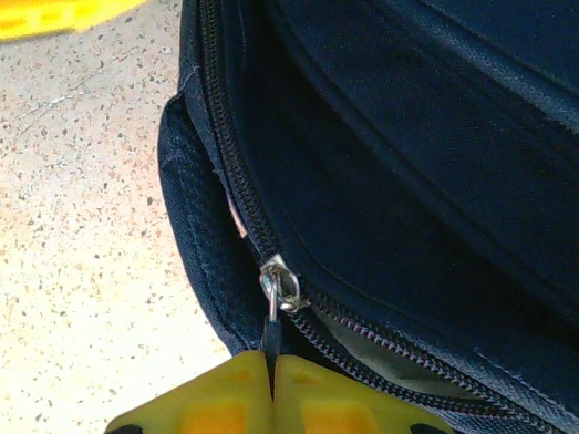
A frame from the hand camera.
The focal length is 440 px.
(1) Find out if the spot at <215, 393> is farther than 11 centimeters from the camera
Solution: nope
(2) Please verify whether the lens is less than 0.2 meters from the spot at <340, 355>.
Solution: yep
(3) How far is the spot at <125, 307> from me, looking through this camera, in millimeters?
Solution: approx. 204 millimeters
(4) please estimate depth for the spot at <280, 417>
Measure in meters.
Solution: approx. 0.065 meters
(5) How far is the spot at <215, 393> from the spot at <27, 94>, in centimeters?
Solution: approx. 23.4 centimeters
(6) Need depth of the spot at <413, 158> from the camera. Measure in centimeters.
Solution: approx. 11.5 centimeters
